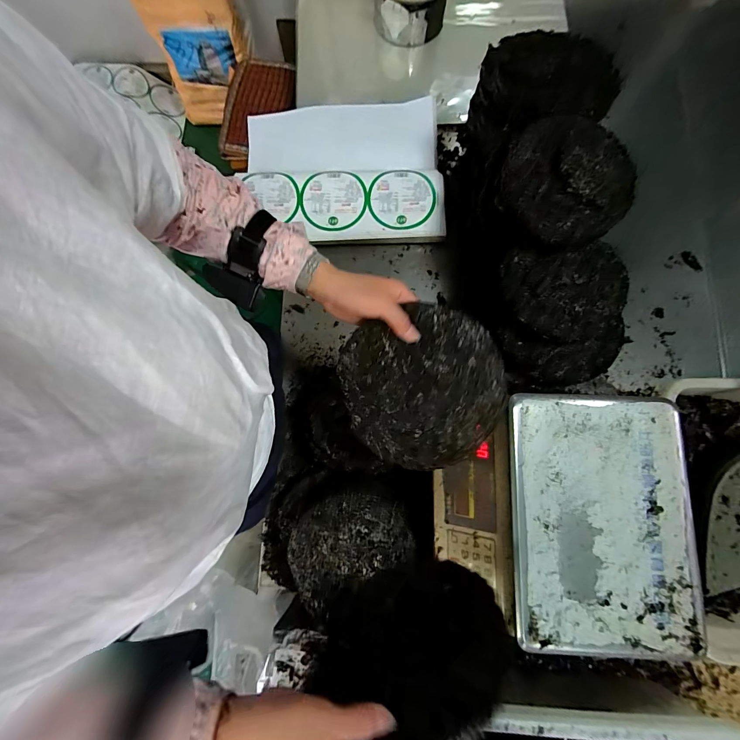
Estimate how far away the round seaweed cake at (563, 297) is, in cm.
57.4
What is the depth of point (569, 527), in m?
0.45
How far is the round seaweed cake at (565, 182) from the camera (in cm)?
54.6
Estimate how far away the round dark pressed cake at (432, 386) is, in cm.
42.0
